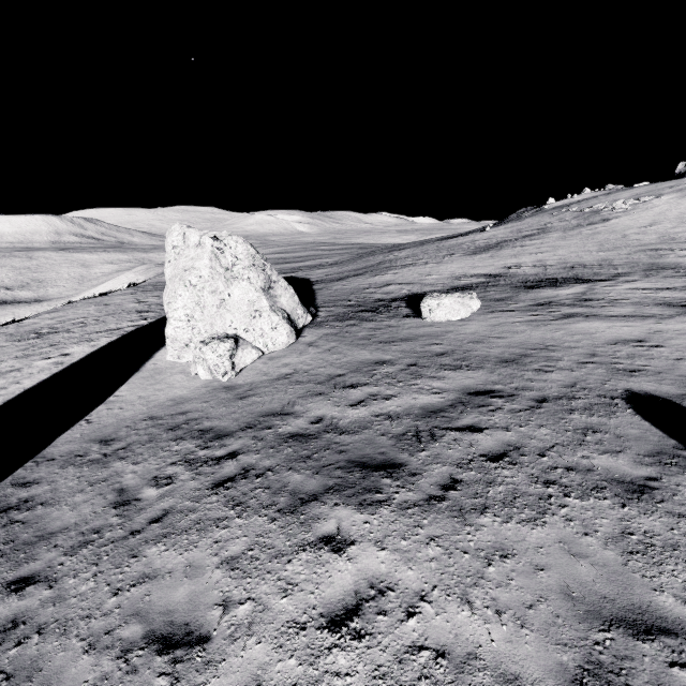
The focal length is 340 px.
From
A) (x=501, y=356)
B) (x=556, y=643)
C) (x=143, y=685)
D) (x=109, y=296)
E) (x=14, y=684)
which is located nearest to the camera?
(x=556, y=643)

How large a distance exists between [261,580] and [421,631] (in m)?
2.41

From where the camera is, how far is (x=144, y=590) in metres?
5.55

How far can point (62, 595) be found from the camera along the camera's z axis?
5.87 m

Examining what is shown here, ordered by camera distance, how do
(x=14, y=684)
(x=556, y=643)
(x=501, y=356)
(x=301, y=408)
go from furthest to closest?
(x=501, y=356)
(x=301, y=408)
(x=14, y=684)
(x=556, y=643)

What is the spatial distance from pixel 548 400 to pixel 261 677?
26.8 feet

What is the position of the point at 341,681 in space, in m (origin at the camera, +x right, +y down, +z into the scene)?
(-0.02, 3.88, 3.93)

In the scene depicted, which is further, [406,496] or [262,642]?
[406,496]

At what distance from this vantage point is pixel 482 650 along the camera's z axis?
3934mm

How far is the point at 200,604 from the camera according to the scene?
508 cm

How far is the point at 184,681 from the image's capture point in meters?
4.22

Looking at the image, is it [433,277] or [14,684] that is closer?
[14,684]

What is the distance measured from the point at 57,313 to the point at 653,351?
47418 millimetres

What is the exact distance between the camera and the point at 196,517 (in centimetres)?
680

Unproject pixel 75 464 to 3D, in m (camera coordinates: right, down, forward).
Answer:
(-7.69, 3.50, 9.87)

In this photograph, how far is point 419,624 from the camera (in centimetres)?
427

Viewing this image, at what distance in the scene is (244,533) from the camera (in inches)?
240

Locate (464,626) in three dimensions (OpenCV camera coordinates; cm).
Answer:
(148, 344, 416)

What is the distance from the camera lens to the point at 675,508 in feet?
17.8

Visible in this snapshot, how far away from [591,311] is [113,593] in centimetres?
1843

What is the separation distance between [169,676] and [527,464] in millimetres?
6461

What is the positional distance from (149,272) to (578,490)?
86.7m

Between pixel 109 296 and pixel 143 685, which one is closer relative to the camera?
pixel 143 685
